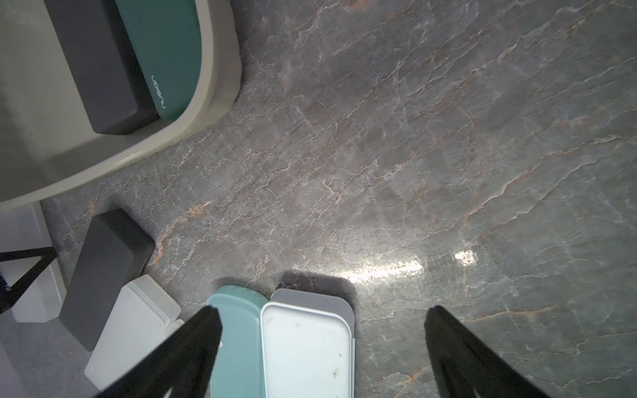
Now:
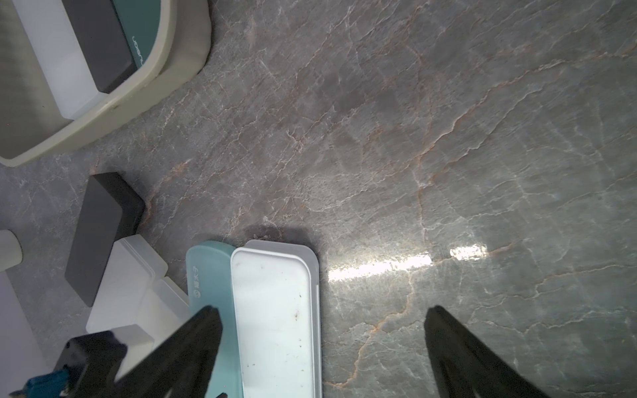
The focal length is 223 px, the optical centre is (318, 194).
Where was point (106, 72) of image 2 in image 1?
[118, 110]
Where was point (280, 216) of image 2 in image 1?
[312, 266]
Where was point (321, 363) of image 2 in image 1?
out of view
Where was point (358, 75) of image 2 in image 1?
[405, 131]
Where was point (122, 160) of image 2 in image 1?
[128, 197]
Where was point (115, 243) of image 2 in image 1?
[123, 288]
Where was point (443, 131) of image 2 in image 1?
[493, 194]
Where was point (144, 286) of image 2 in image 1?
[157, 333]
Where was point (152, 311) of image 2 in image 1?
hidden
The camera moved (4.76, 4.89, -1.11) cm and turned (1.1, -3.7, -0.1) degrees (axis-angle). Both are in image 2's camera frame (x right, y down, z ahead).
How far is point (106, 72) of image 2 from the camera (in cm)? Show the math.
Match in image 1: (118, 110)
Lens distortion: small, but non-square pixels can throw off triangulation
Depth by eye ≈ 23.1 cm
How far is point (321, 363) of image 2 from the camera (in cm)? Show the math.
Match in image 1: out of view, so can't triangulate
Depth by eye ≈ 24.2 cm
